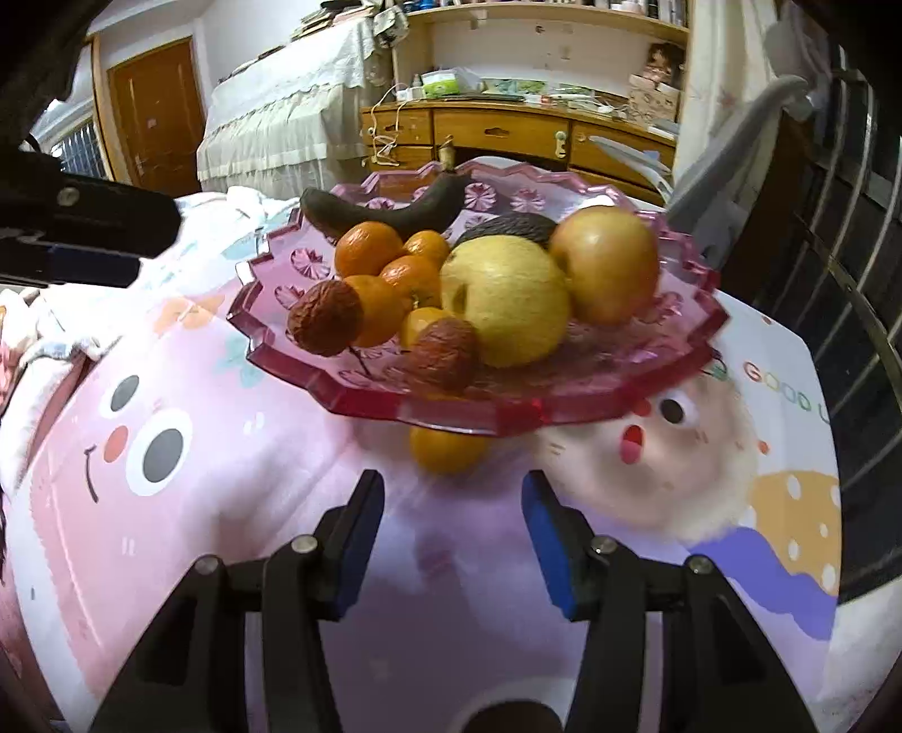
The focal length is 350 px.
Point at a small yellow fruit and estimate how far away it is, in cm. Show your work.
Pixel: (440, 451)
Endpoints: (410, 447), (480, 457)
Span in the image = √((480 − 410)² + (457 − 447)²) = 71 px
True span ≈ 3.0 cm
Distance = focal length × true span / span in the image = 350 × 3.0 / 71 = 14.8 cm
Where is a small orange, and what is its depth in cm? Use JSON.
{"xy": [367, 245], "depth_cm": 18.9}
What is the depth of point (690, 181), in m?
0.32
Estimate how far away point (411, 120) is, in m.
0.98
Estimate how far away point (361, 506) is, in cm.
9.5
